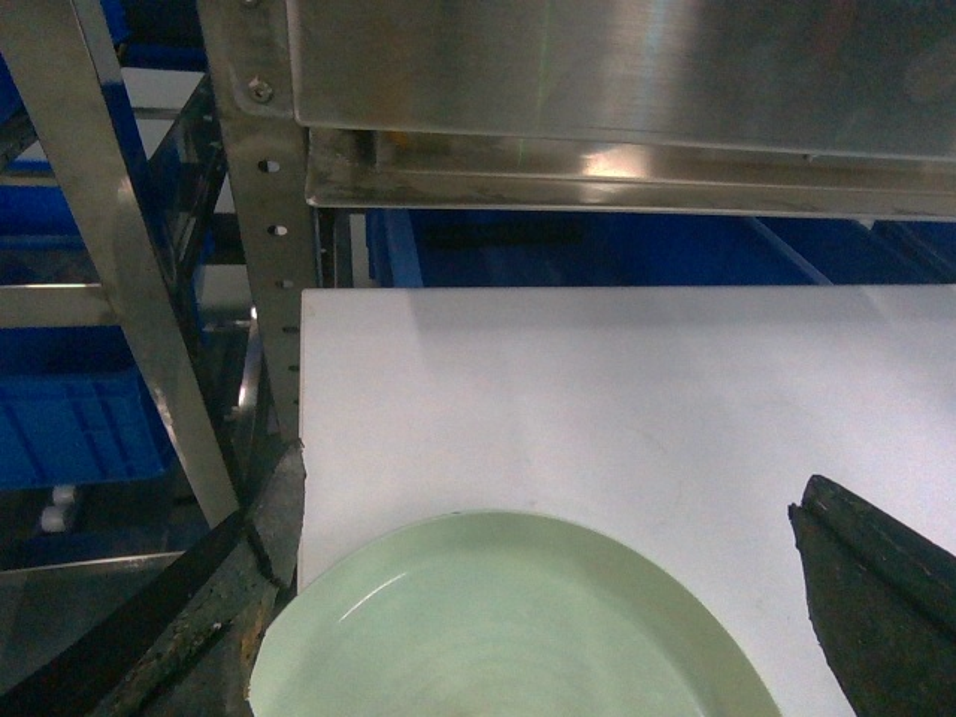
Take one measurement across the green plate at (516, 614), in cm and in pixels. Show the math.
Real span ~ 15.4 cm
Edges: (283, 614), (710, 614)
Span in the image = 710 - 283 = 427 px
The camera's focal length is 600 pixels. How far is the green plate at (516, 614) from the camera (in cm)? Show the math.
Depth = focal length * real span / span in the image = 600 * 15.4 / 427 = 21.6 cm
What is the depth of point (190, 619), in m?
0.070
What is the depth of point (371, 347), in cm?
31.7
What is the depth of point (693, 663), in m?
0.220
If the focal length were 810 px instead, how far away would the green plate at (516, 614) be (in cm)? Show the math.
Depth = focal length * real span / span in the image = 810 * 15.4 / 427 = 29.2 cm
